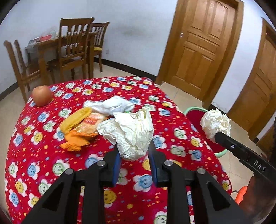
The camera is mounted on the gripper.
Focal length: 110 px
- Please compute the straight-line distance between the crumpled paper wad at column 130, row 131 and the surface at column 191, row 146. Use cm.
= 21.8
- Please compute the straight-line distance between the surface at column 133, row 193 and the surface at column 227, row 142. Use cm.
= 17.0
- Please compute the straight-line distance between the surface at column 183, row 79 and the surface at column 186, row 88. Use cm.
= 16.5
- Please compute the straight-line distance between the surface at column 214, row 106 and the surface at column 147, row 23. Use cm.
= 166.3
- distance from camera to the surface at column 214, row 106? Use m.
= 1.429
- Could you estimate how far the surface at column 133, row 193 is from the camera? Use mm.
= 147
